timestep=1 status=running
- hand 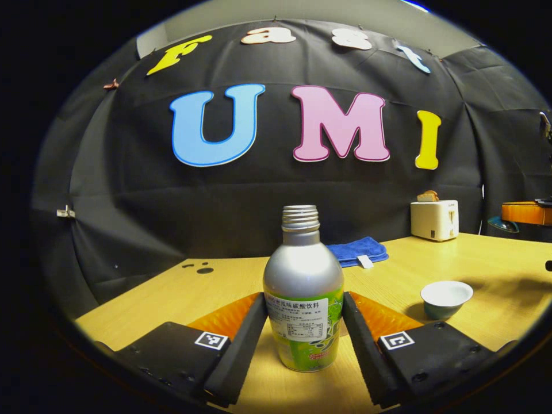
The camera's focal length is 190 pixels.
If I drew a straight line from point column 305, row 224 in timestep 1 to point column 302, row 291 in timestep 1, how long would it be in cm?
4.4 centimetres
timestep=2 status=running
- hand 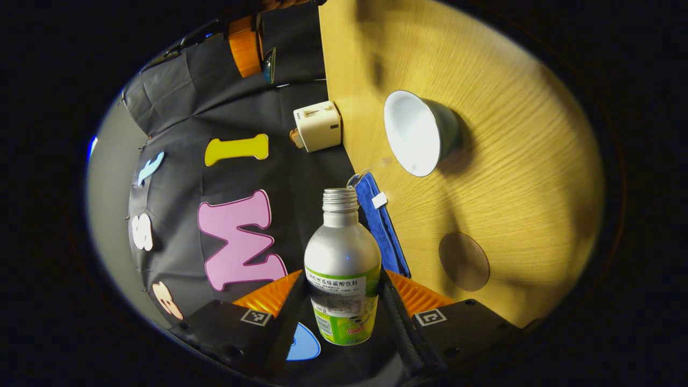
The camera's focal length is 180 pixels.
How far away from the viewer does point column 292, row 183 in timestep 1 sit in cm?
48.8 centimetres
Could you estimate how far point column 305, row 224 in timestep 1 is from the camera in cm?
10.7 centimetres
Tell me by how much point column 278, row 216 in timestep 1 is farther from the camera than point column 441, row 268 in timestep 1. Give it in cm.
24.9 centimetres
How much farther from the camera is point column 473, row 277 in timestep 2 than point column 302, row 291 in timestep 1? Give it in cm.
2.4 centimetres
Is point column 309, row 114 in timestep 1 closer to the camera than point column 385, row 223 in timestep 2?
no
